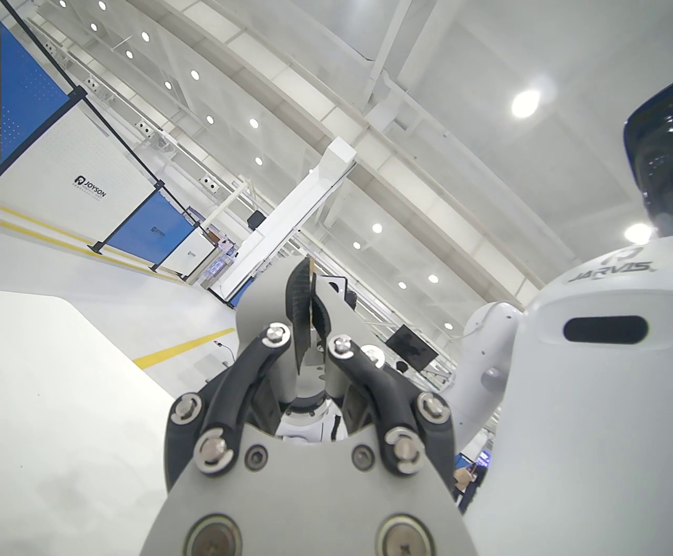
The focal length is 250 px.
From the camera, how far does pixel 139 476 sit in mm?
346

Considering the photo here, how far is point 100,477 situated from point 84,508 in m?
0.05

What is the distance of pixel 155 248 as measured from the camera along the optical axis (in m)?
3.87

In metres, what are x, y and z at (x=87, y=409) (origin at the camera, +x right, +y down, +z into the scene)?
(-0.364, 0.203, 0.368)

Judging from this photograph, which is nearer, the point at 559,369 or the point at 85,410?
the point at 559,369

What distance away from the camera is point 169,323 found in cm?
285.7

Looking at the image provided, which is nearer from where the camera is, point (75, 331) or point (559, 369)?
point (559, 369)

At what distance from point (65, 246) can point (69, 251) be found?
10.1cm

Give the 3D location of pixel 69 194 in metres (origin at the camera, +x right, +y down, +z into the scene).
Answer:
(-2.291, -0.794, 2.157)

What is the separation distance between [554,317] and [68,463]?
0.59 m

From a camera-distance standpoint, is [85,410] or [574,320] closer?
[574,320]

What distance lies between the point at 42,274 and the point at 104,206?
1.26 meters

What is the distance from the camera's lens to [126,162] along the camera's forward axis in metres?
2.43

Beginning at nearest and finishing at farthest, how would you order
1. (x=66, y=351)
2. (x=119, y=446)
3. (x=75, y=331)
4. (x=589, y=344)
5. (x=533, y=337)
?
(x=589, y=344) < (x=533, y=337) < (x=119, y=446) < (x=66, y=351) < (x=75, y=331)

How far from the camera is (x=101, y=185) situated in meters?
2.38

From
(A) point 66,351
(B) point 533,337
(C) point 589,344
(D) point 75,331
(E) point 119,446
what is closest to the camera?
(C) point 589,344

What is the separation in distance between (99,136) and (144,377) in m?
2.56

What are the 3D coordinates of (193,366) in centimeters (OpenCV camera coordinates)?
(-124.8, 85.6, 249.0)

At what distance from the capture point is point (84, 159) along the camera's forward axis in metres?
2.06

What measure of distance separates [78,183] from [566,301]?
3236 mm

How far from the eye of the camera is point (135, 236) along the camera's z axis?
3.31 metres

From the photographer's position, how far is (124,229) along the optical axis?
10.071 feet

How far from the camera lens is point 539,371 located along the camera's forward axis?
0.24m
